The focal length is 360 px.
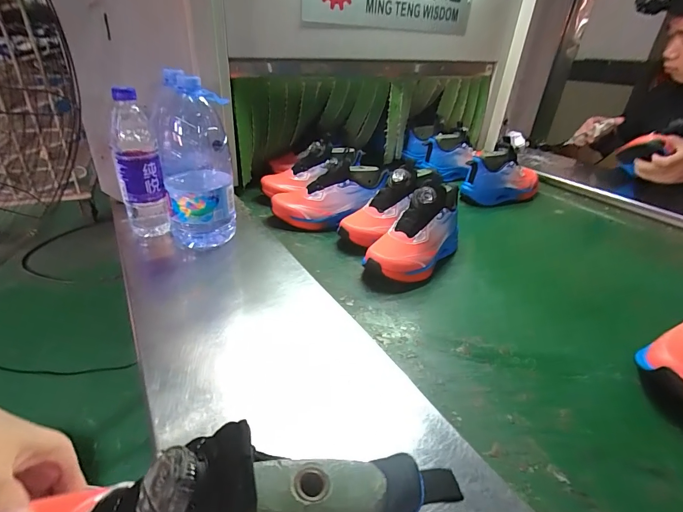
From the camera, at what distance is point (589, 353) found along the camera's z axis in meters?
0.473

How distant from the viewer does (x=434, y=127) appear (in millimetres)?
1077

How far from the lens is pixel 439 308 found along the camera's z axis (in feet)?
1.758

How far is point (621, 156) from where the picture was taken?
90.3 centimetres

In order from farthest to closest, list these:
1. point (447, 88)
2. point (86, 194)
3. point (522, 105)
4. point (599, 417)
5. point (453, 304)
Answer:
point (86, 194), point (522, 105), point (447, 88), point (453, 304), point (599, 417)

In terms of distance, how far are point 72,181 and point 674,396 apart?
7.733 feet

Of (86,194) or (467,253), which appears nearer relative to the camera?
(467,253)

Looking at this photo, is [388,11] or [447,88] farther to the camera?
[447,88]

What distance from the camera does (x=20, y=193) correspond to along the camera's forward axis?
1779mm

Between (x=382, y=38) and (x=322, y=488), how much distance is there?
0.869 metres

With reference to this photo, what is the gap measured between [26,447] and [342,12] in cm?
80.7

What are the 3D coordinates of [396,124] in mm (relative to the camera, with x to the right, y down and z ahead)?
(143, -347, 951)

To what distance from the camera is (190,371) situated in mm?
368

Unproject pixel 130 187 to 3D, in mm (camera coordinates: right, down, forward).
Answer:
(-331, -108, 543)

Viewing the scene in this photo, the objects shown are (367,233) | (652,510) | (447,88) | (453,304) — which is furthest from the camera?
(447,88)

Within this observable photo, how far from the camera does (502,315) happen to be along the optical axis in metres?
0.530

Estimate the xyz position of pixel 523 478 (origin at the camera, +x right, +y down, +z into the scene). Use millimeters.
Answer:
(157, 193, 327)

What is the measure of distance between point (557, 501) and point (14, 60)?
229.5 cm

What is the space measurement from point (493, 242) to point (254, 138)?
550 millimetres

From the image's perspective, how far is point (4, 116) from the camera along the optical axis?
1596 mm

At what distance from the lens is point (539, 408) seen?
1.286ft

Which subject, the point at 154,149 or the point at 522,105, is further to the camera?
the point at 522,105

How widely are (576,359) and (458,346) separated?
0.142m
